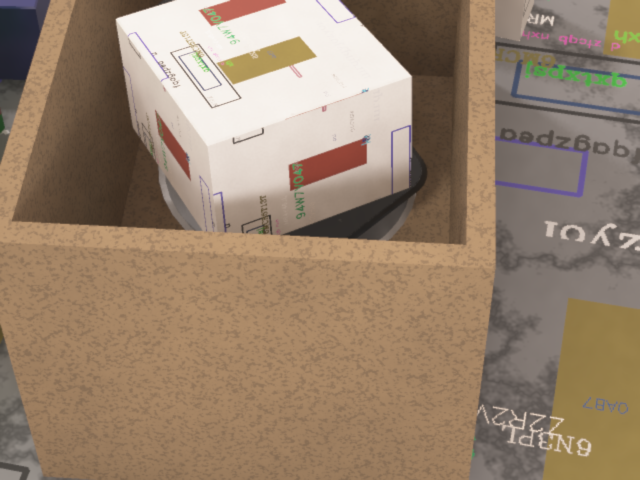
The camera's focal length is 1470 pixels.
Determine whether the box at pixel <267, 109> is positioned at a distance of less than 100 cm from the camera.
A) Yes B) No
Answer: A) Yes
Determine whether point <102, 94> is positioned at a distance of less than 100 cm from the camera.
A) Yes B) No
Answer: A) Yes
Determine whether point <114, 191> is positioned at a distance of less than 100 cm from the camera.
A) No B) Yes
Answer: B) Yes
